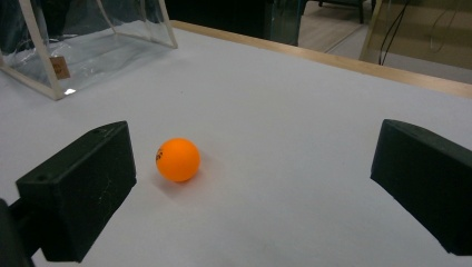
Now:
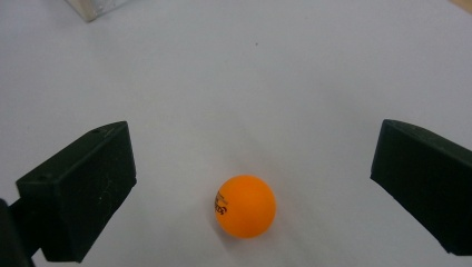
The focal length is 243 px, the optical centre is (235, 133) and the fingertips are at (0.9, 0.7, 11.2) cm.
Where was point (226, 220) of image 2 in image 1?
[163, 161]
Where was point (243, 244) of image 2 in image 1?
[183, 193]
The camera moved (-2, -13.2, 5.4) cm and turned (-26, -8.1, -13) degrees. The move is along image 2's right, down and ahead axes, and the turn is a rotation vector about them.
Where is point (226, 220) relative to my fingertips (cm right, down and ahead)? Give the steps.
In image 1: (163, 161)
Lens distortion: small
With the camera's turn undone = (163, 161) rotated by (26, 8.1, 13) degrees = (204, 35)
Shift in y = 35 - 220 = -185 px
Pixels from centre = 35 - 133 = -98 px
Depth = (focal length * move down - pixels from centre * move ahead) / shift = (243 * (-13.2) - (-98) * 5.4) / (-185) = (-3207.6 - (-529.2)) / (-185) = -2678.4 / (-185) = 14.5 cm
Right of the camera = (x - centre x) * depth / focal length = (226 - 235) * 14.5 / 243 = -0.5 cm
Down from the camera = (y - centre y) * depth / focal length = (220 - 133) * 14.5 / 243 = 5.2 cm
From the fingertips = (right, down, depth) - fingertips = (-0.5, 5.2, 14.5) - (0.9, 0.7, 11.2) = (-1.4, 4.5, 3.3) cm
Would closing now pinch that exact spot? no
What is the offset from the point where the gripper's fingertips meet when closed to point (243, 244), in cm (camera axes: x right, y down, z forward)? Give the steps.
In image 1: (183, 193)
Lens distortion: small
With the camera's turn undone = (183, 193) rotated by (26, 8.1, 13) degrees = (219, 72)
Shift in y = 72 - 244 = -172 px
Pixels from centre = 72 - 133 = -61 px
Depth = (focal length * move down - pixels from centre * move ahead) / shift = (243 * (-13.2) - (-61) * 5.4) / (-172) = (-3207.6 - (-329.4)) / (-172) = -2878.2 / (-172) = 16.7 cm
Right of the camera = (x - centre x) * depth / focal length = (243 - 235) * 16.7 / 243 = 0.5 cm
Down from the camera = (y - centre y) * depth / focal length = (244 - 133) * 16.7 / 243 = 7.6 cm
From the fingertips = (right, down, depth) - fingertips = (0.5, 7.6, 16.7) - (0.9, 0.7, 11.2) = (-0.4, 6.9, 5.5) cm
Would closing now pinch that exact spot? no
